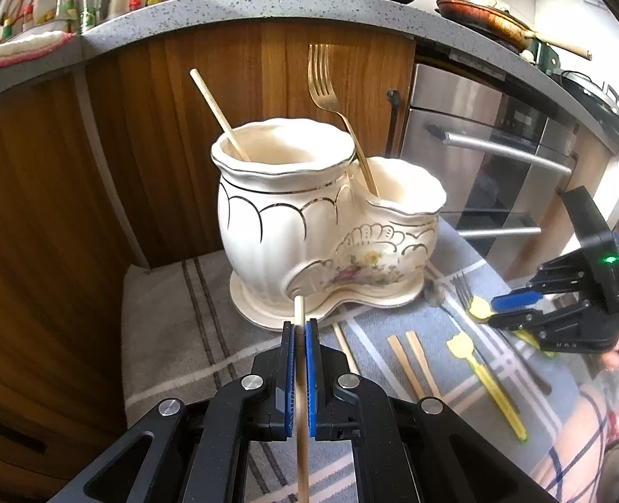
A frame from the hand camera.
[request] how far away is the ceramic holder at (301, 219) from the camera in this shot
Answer in inches. Format: JSON
[reply] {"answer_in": 5.6}
[request] Need to know if the gold fork at (323, 85) is further from the camera than the wooden chopstick at (301, 433). Format: JSON
[reply] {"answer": true}
[request] how far apart the ceramic holder at (301, 219) and the gold fork at (323, 85)
Answer in inches. Format: JSON
[reply] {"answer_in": 5.1}
[request] What's the depth of the spot at pixel (339, 470) in this frame? Answer in inches. Format: JSON
[reply] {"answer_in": 5.6}
[request] Not the pixel distance, the real one: how far is the wooden chopstick at (301, 433) from the spot at pixel (239, 419)? Answer in inches. Format: JSON
[reply] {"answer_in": 2.3}
[request] What's the distance from my viewpoint to the spot at pixel (469, 367)? Answer in inches. Format: JSON
[reply] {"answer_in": 7.9}
[request] Under 7 in from the camera, the spot at pixel (509, 334)? Format: JSON
[reply] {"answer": false}
